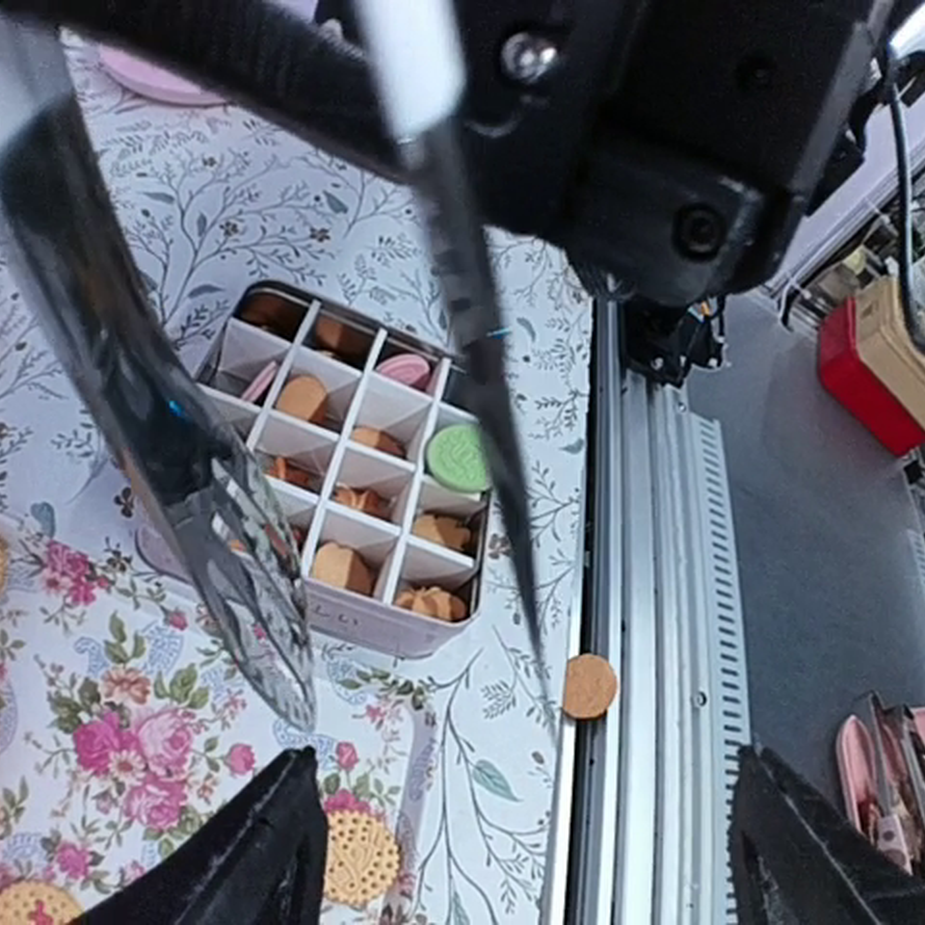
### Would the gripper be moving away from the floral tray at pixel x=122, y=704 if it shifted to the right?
yes

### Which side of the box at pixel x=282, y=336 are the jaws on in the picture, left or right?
right

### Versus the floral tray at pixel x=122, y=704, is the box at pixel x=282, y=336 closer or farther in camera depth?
farther

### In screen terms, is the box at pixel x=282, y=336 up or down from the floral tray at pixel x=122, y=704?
up

